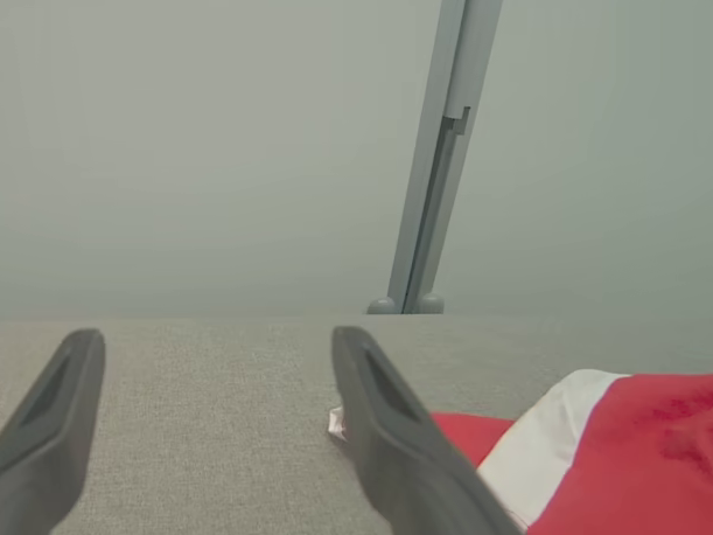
Given the spot at pixel (254, 501) and the spot at pixel (68, 440), return the one farther from the camera.
=> the spot at pixel (254, 501)
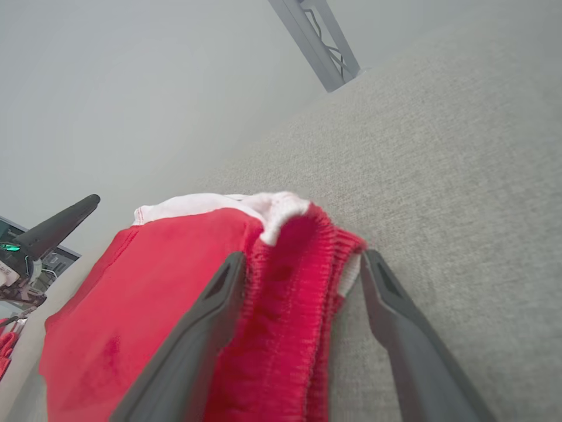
Given the spot at pixel (52, 201) and the spot at pixel (485, 162), return the one farther from the camera.
=> the spot at pixel (52, 201)
